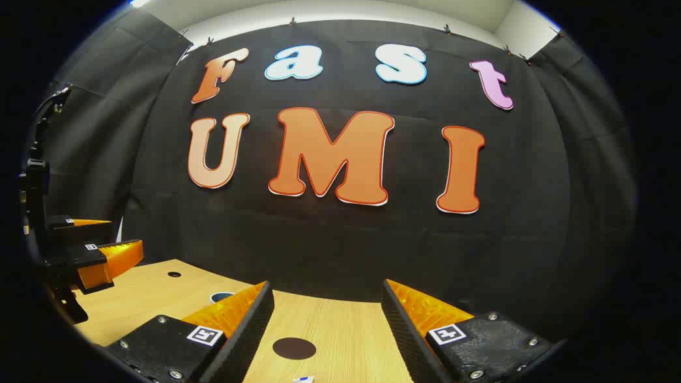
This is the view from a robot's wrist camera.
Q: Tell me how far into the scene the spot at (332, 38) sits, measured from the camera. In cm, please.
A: roughly 59.8 centimeters
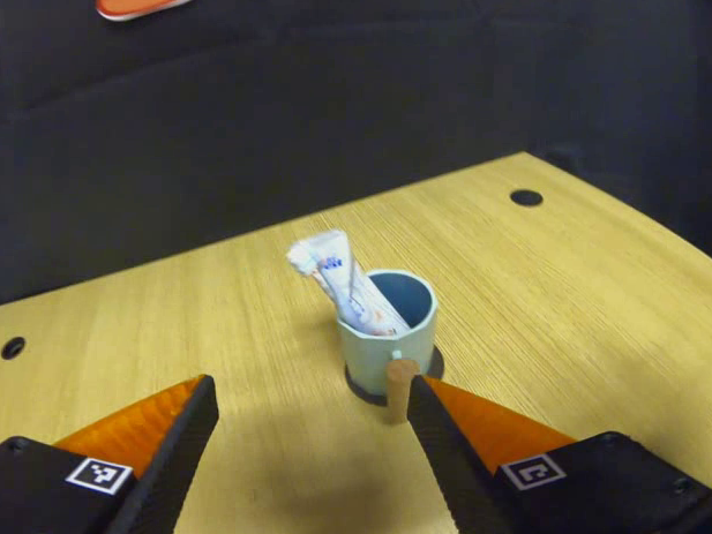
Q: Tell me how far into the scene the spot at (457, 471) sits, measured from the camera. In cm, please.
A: roughly 9.3 centimeters
